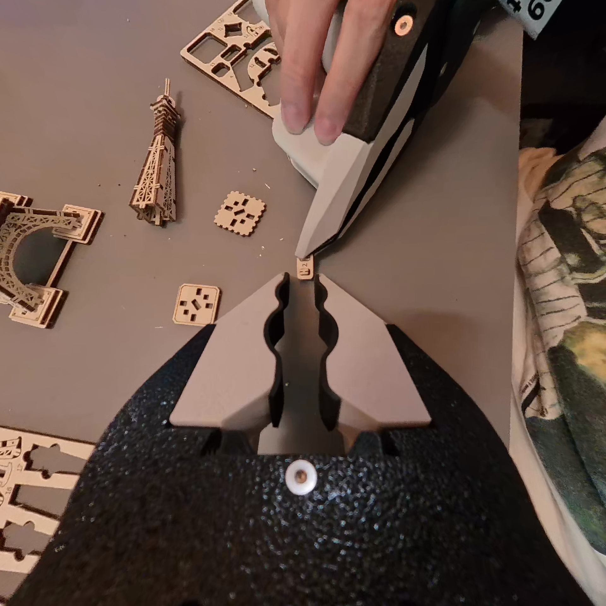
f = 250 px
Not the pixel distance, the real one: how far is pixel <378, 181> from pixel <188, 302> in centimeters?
13.7 cm
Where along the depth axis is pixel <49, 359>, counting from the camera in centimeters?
15.5 cm
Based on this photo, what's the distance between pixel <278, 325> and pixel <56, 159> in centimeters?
22.8 cm
